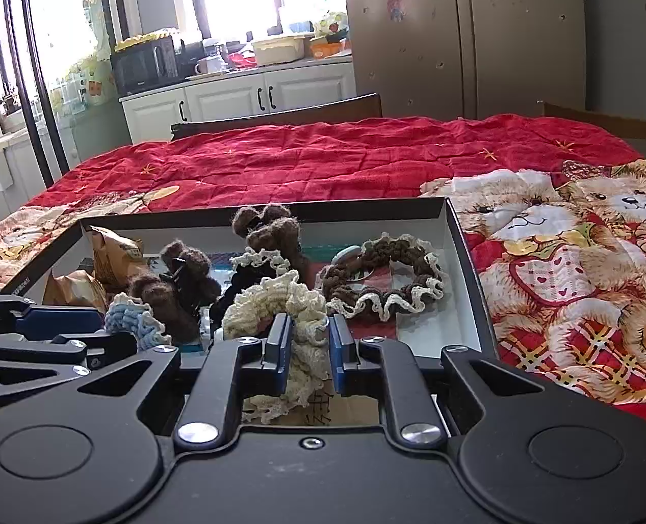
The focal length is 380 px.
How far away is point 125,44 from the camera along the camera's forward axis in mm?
1664

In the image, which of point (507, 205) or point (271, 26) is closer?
point (507, 205)

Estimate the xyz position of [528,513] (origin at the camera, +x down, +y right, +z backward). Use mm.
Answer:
(34, 28, -37)

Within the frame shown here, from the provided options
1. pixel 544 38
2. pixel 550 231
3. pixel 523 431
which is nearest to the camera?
pixel 523 431

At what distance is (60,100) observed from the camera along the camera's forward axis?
60.01 inches

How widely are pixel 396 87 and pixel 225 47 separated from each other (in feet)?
3.725

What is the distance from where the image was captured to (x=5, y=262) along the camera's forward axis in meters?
0.332

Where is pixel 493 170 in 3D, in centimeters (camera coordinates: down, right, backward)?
(-9.1, 17.8, -35.8)

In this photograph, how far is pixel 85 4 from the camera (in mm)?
1512

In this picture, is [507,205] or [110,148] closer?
[507,205]

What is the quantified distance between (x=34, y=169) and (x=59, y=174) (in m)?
0.675

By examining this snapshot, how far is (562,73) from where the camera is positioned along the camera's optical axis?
106.6 centimetres

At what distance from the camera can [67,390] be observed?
0.061m

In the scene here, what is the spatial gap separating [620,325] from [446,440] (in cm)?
18.5

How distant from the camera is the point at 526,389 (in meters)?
0.071

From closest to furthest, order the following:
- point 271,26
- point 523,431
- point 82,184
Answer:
point 523,431
point 82,184
point 271,26

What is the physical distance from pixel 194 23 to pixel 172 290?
7.779 feet

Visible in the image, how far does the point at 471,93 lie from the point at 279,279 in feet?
4.255

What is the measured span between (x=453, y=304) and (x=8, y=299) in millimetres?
239

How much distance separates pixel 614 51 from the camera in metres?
0.881

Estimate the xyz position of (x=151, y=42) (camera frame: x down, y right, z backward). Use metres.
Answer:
(-1.142, -0.902, -1.609)

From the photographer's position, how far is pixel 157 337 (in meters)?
0.170

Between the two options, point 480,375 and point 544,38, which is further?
point 544,38
